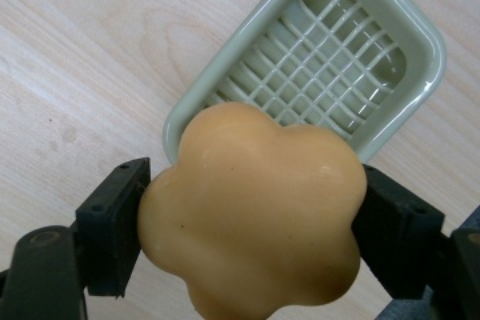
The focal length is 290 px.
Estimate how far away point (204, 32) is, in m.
0.154
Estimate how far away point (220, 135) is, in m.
0.069
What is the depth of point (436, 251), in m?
0.067
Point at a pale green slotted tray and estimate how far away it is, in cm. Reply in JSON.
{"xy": [334, 63], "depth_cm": 14.5}
